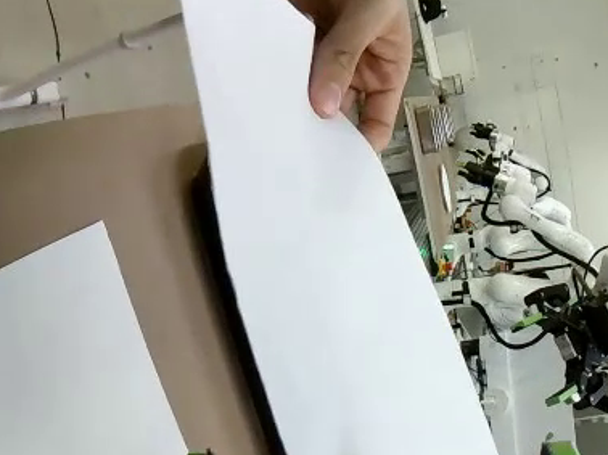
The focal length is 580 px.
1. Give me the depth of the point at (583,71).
approx. 426.4 cm
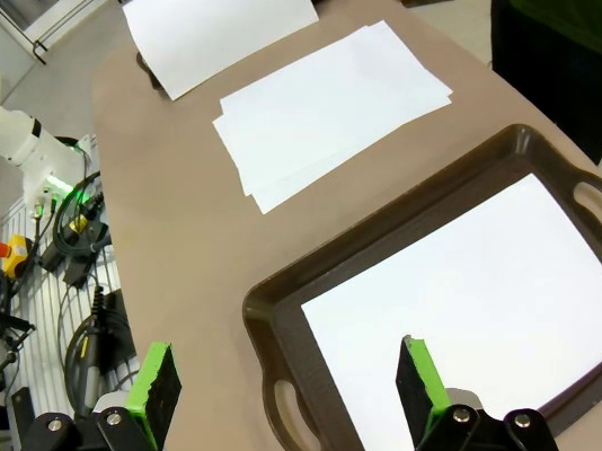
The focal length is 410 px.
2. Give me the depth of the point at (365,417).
approx. 35.4 cm
